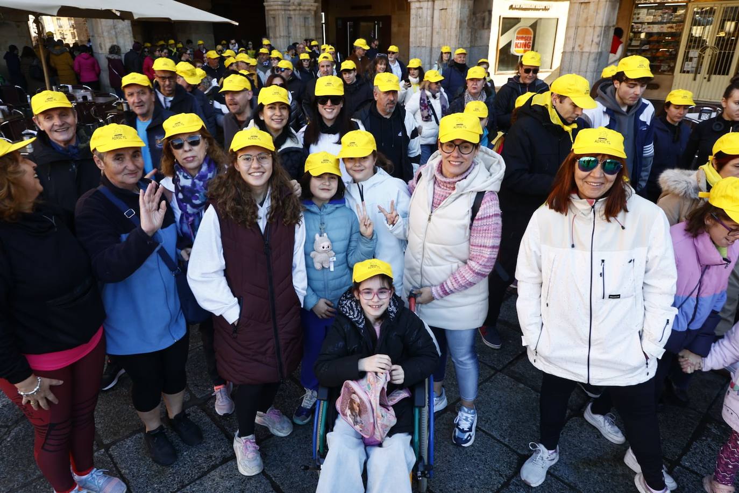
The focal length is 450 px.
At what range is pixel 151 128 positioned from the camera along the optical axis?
4.17 metres

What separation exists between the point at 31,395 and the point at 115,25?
15668mm

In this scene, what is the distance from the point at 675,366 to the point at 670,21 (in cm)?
1439

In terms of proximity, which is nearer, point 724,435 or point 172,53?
point 724,435

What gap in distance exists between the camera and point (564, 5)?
45.0 feet

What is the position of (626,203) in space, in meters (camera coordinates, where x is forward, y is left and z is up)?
(2.15, -1.22, 0.20)

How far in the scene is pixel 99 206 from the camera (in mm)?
2311

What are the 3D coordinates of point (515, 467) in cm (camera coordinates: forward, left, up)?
(278, -90, -135)

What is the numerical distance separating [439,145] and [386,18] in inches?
877

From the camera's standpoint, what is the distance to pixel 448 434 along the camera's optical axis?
3.04 meters

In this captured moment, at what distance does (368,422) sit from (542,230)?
1295mm

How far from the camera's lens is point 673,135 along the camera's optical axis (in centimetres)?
464

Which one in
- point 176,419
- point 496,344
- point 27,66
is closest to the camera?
point 176,419

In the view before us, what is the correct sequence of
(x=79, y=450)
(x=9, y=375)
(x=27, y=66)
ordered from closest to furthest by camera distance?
1. (x=9, y=375)
2. (x=79, y=450)
3. (x=27, y=66)

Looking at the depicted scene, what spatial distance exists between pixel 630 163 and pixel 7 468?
5.18 meters

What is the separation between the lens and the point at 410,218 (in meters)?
2.85

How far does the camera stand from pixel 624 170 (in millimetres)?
2148

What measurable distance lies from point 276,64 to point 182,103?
21.8 ft

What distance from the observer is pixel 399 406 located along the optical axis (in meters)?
2.44

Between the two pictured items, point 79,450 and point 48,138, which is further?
point 48,138

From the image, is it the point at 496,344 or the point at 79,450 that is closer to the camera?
the point at 79,450

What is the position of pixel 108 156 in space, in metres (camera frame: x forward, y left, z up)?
(2.39, 1.38, 0.47)

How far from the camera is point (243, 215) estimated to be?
244 centimetres
